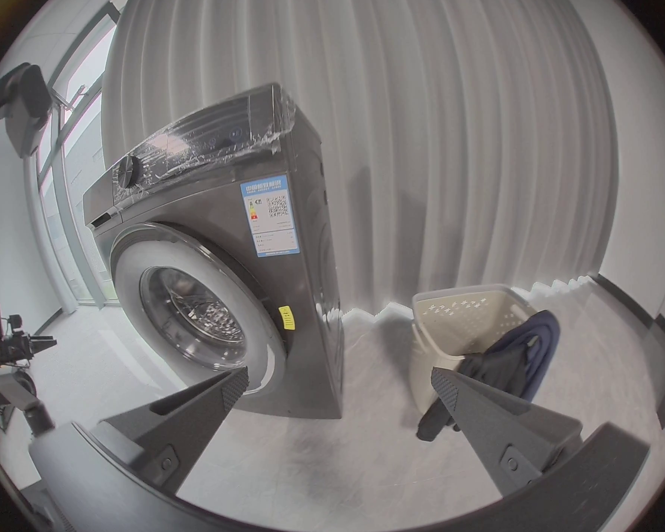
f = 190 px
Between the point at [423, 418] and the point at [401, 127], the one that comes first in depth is the point at [423, 418].
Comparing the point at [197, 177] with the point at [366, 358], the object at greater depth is the point at [366, 358].
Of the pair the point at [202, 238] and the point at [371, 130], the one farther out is the point at [371, 130].
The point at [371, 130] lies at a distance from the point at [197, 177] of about 0.650 m.
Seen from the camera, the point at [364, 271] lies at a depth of 0.936 m.
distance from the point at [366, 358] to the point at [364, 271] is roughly 0.403 m
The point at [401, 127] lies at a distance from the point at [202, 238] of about 0.821 m.
